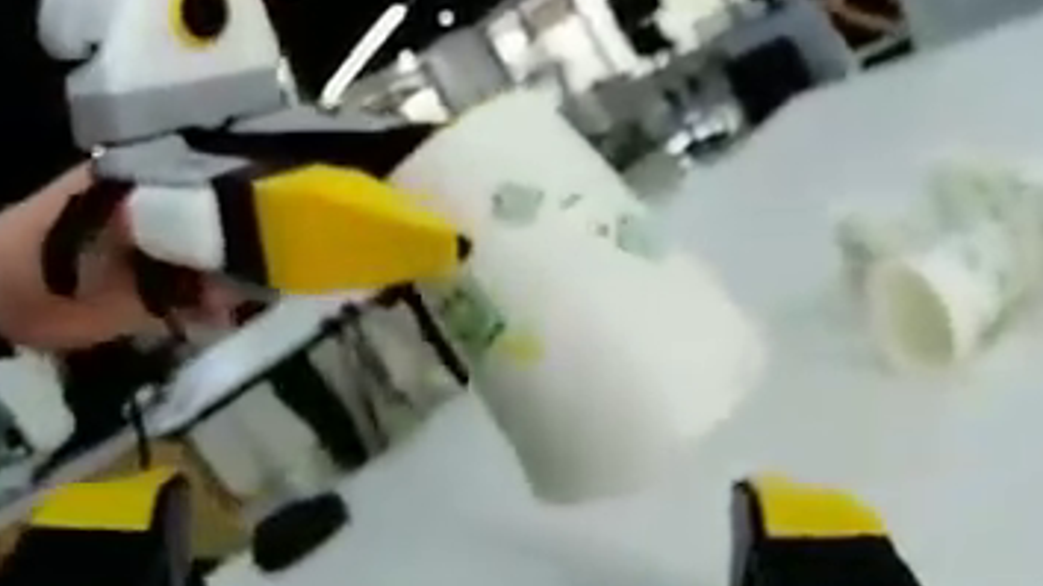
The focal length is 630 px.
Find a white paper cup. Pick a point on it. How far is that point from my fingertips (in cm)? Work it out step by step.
Where the fingertips would meet: at (506, 465), depth: about 12.8 cm
White paper cup: at (608, 346), depth: about 12.8 cm
Forward = object depth - fingertip depth = 12.8 - 12.8 = 0.0 cm
Right of the fingertips: about 2.1 cm
Down from the fingertips: about -2.6 cm
Distance = sqrt(forward^2 + right^2 + down^2) = sqrt(0.0^2 + 2.1^2 + (-2.6)^2) = 3.3 cm
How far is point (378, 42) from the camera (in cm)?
568.8
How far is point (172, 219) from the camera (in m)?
0.155
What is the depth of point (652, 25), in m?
4.567
